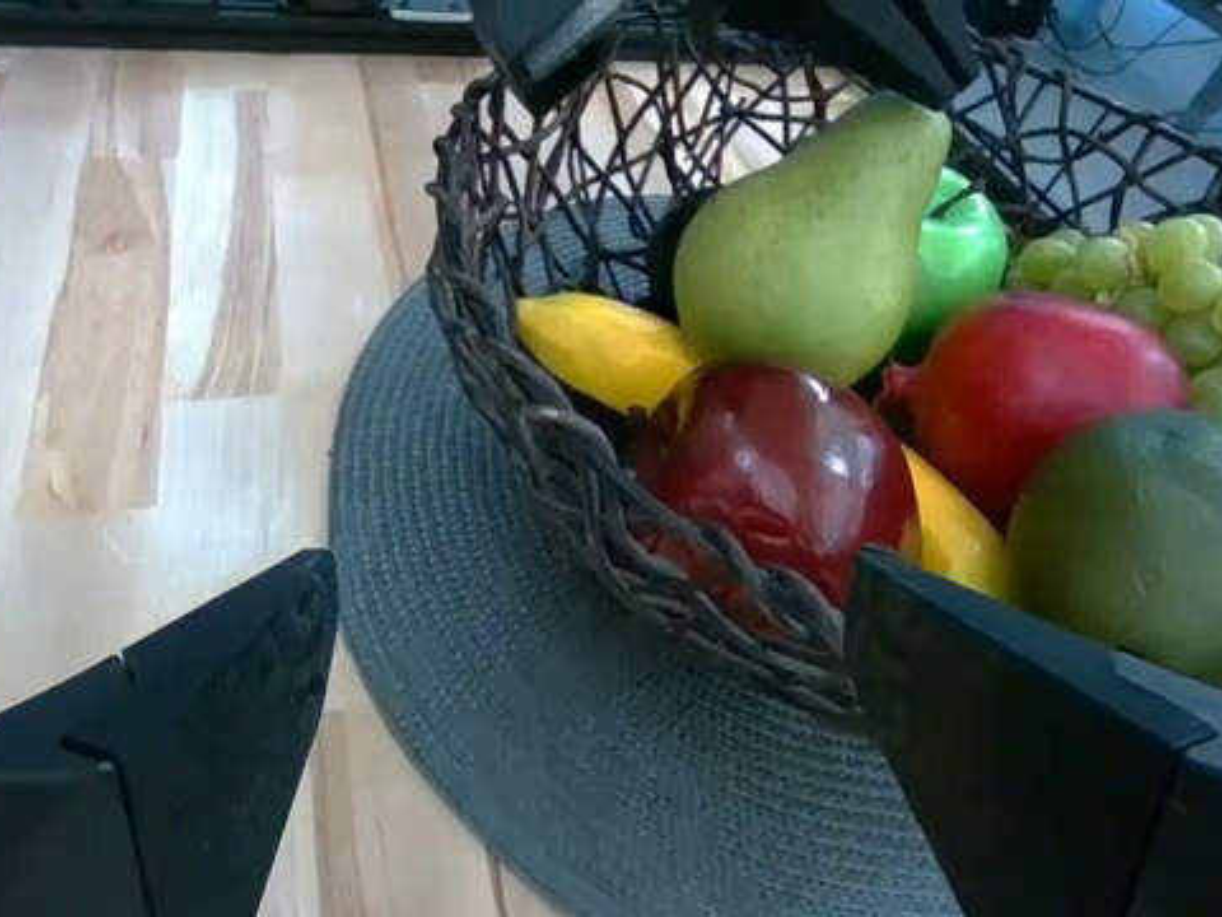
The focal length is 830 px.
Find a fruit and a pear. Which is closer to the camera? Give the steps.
Fruit: at (1159, 526), depth ≈ 18.9 cm
Pear: at (798, 250), depth ≈ 25.7 cm
Depths: 18.9 < 25.7
Closer to the camera: fruit
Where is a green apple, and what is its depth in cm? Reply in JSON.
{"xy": [961, 233], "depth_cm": 30.4}
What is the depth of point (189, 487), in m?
0.283
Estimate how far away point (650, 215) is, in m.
0.394
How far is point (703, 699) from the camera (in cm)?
25.3
